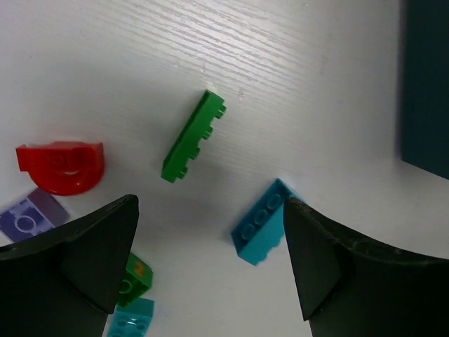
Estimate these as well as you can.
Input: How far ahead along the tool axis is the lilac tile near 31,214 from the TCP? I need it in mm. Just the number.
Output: 12
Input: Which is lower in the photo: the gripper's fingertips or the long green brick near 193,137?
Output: The gripper's fingertips
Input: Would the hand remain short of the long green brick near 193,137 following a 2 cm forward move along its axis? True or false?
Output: True
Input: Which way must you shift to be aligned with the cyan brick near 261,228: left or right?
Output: right
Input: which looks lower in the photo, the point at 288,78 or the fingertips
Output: The fingertips
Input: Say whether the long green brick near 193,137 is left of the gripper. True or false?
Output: True
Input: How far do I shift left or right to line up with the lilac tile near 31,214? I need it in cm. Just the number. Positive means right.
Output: -12.2
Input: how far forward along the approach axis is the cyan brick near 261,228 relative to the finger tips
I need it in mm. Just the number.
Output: 16
